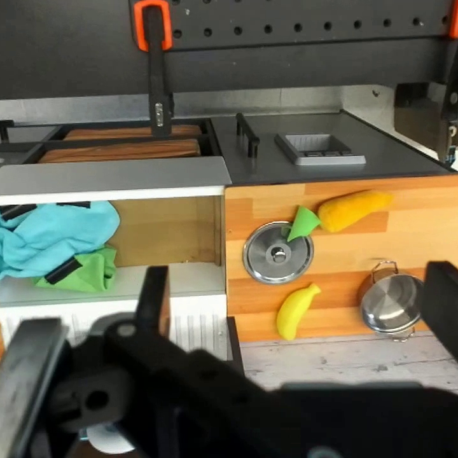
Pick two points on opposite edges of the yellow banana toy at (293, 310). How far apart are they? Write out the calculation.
True size ≈ 9.0 cm
Opposite edges: (279, 336), (308, 285)
Size in pixels = √((308 − 279)² + (336 − 285)²) = 59 px
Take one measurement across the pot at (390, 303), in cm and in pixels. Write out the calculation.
True size ≈ 10.2 cm
Opposite edges: (374, 330), (407, 274)
Size in pixels = √((407 − 374)² + (330 − 274)²) = 65 px
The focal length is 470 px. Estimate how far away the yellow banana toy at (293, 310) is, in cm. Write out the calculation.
Depth = focal length × true size ÷ size in pixels = 470 × 9.0 ÷ 59 = 71.7 cm
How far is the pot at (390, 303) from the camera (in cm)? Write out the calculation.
Depth = focal length × true size ÷ size in pixels = 470 × 10.2 ÷ 65 = 73.8 cm
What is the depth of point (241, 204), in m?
0.638
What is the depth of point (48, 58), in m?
0.412
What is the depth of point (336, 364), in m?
0.687
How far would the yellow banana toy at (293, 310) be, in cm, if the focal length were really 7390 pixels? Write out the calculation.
Depth = focal length × true size ÷ size in pixels = 7390 × 9.0 ÷ 59 = 1127.3 cm
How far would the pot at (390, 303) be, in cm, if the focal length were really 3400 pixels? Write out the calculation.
Depth = focal length × true size ÷ size in pixels = 3400 × 10.2 ÷ 65 = 533.5 cm
